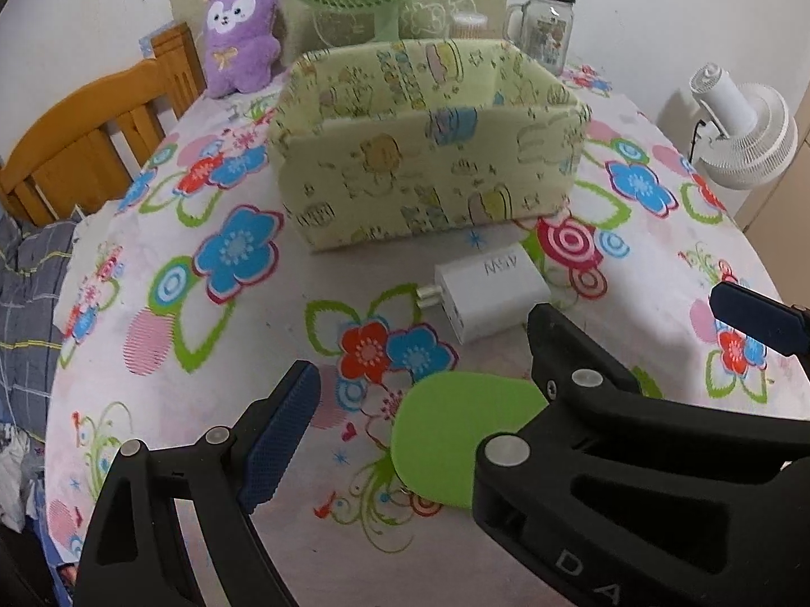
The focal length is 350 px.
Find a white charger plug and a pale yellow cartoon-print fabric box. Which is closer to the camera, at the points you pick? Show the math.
White charger plug: at (488, 294), depth ≈ 18.9 cm
Pale yellow cartoon-print fabric box: at (391, 139), depth ≈ 16.7 cm
Depths: 16.7 < 18.9
Answer: pale yellow cartoon-print fabric box
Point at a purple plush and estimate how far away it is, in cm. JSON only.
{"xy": [242, 48], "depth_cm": 36.1}
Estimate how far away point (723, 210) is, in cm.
29.2
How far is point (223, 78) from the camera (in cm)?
38.4
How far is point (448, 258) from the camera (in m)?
0.23
